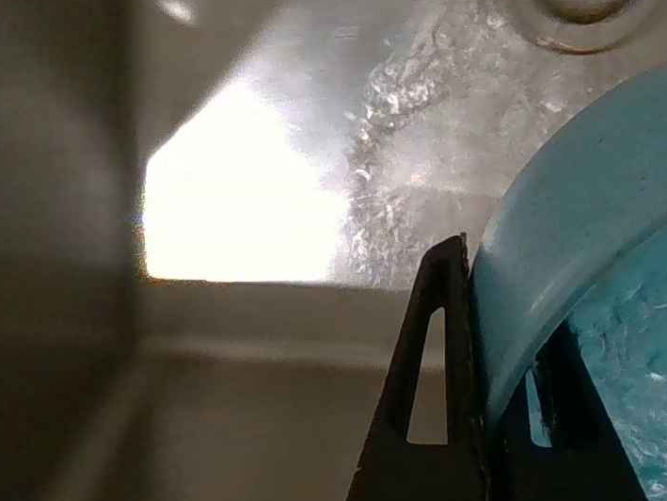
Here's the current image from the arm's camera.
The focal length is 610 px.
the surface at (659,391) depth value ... 13.1 cm.
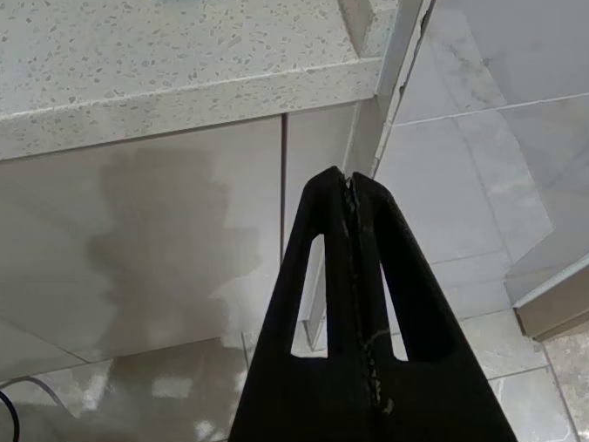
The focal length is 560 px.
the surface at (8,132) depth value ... 30.3 cm.
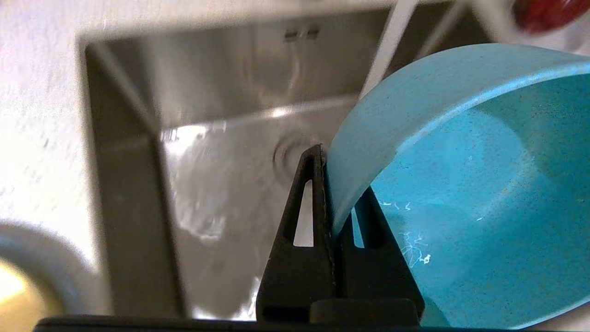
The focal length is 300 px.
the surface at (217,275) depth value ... 42.9 cm.
